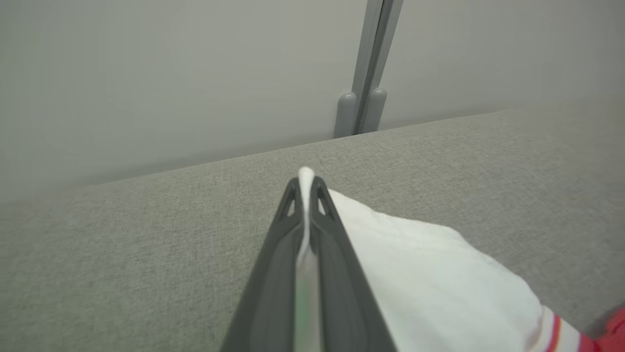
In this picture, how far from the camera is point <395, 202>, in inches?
Roughly 7.1 in
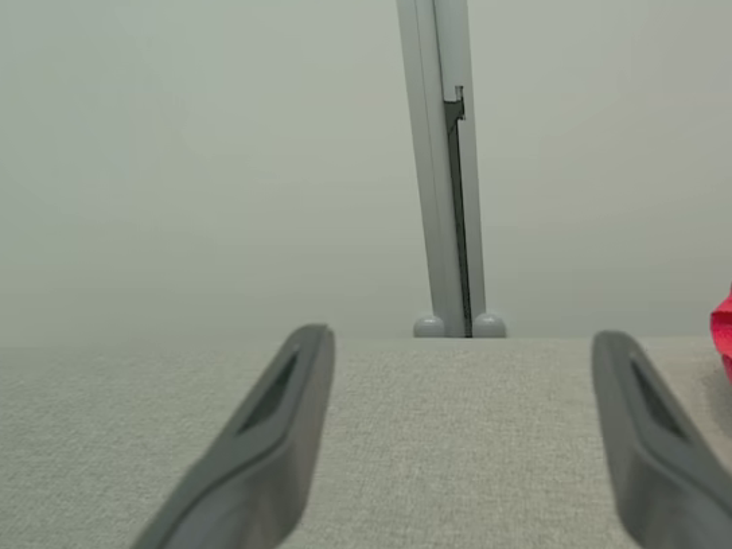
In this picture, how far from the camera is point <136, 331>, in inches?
Roughly 36.3 in
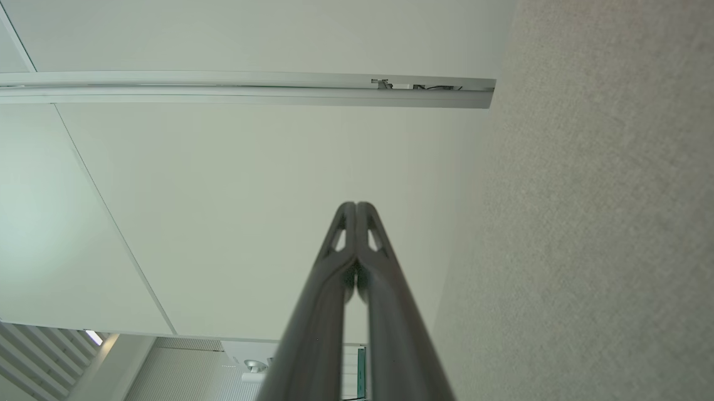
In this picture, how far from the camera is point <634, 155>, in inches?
Roughly 6.2 in
